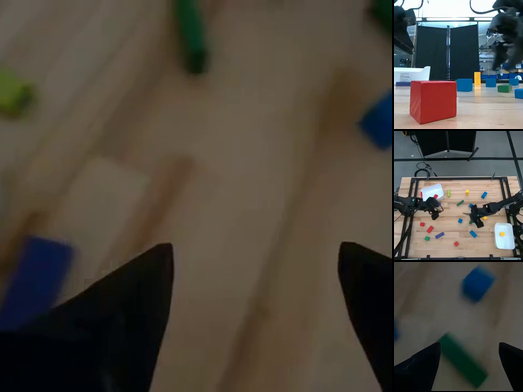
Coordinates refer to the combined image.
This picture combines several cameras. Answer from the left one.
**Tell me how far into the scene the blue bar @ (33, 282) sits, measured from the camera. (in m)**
The camera is 0.200 m from the blue bar @ (33, 282).

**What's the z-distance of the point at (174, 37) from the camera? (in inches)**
It's 10.9 in away.

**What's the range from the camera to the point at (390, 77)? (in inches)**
It's roughly 11.2 in from the lens.

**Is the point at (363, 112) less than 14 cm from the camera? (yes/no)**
no

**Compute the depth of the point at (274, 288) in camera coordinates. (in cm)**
Its depth is about 22.0 cm.

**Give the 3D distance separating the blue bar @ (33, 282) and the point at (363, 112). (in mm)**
258 mm or so.

